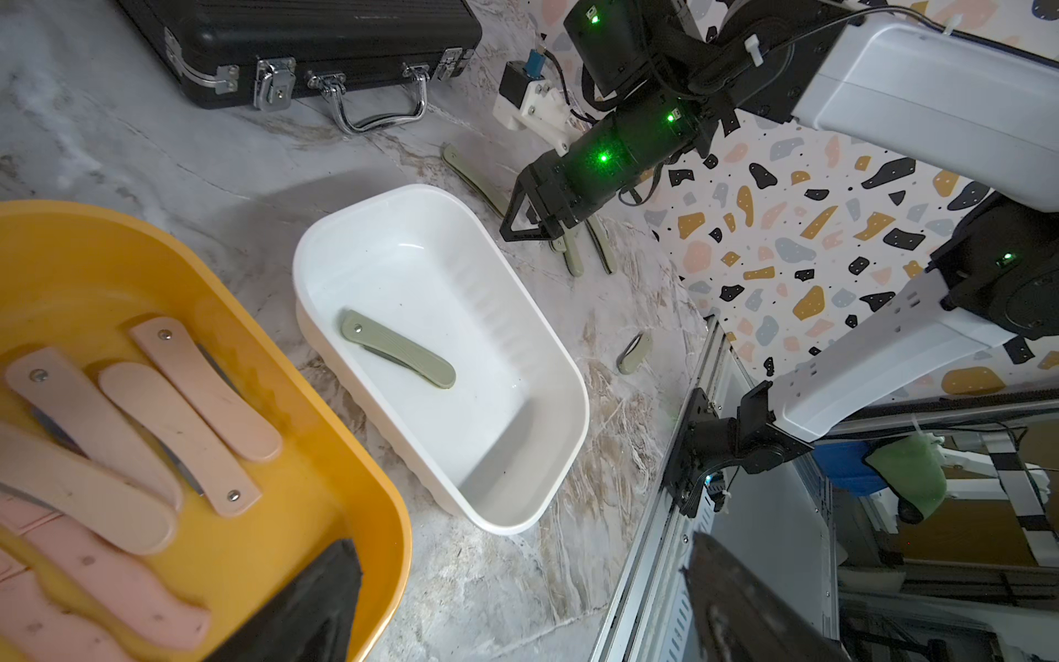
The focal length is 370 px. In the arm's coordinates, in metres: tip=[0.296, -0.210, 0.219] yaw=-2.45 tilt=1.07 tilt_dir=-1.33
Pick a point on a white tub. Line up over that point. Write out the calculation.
White tub: at (402, 258)
Where the gripper would land: (329, 540)
Gap right in the image ≈ 0.015 m
Gap up in the image ≈ 0.208 m
Image right, in the arm's axes = (cos(yaw), sin(yaw)) = (cos(-2.45), sin(-2.45)) = (-0.770, -0.638)
Image up, in the arm's axes = (-sin(yaw), cos(yaw)) = (0.638, -0.770)
Move = gap right * image right + gap up * image up = 0.015 * (-0.770, -0.638) + 0.208 * (0.638, -0.770) = (0.121, -0.170) m
New position = tip + move = (0.296, -0.210) + (0.121, -0.170) = (0.417, -0.380) m
Distance to move = sqrt(0.121^2 + (-0.170)^2) = 0.209 m
Lined up before moving (within 0.02 m)? 0.209 >= 0.02, so no
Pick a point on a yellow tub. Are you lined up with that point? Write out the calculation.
Yellow tub: at (94, 272)
Where the gripper would land: (329, 540)
Gap right in the image ≈ -0.143 m
Gap up in the image ≈ 0.119 m
Image right, in the arm's axes = (cos(yaw), sin(yaw)) = (cos(-2.45), sin(-2.45)) = (-0.770, -0.638)
Image up, in the arm's axes = (-sin(yaw), cos(yaw)) = (0.638, -0.770)
Move = gap right * image right + gap up * image up = -0.143 * (-0.770, -0.638) + 0.119 * (0.638, -0.770) = (0.186, 0.000) m
New position = tip + move = (0.296, -0.210) + (0.186, 0.000) = (0.482, -0.210) m
Distance to move = sqrt(0.186^2 + 0.000^2) = 0.186 m
Lined up (within 0.02 m)? 0.186 >= 0.02, so no
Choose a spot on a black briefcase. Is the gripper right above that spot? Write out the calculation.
Black briefcase: at (244, 51)
Where the gripper would land: (329, 540)
Gap right in the image ≈ -0.119 m
Gap up in the image ≈ 0.271 m
Image right, in the arm's axes = (cos(yaw), sin(yaw)) = (cos(-2.45), sin(-2.45)) = (-0.770, -0.638)
Image up, in the arm's axes = (-sin(yaw), cos(yaw)) = (0.638, -0.770)
Move = gap right * image right + gap up * image up = -0.119 * (-0.770, -0.638) + 0.271 * (0.638, -0.770) = (0.265, -0.133) m
New position = tip + move = (0.296, -0.210) + (0.265, -0.133) = (0.561, -0.343) m
Distance to move = sqrt(0.265^2 + (-0.133)^2) = 0.297 m
Lined up (within 0.02 m)? 0.297 >= 0.02, so no
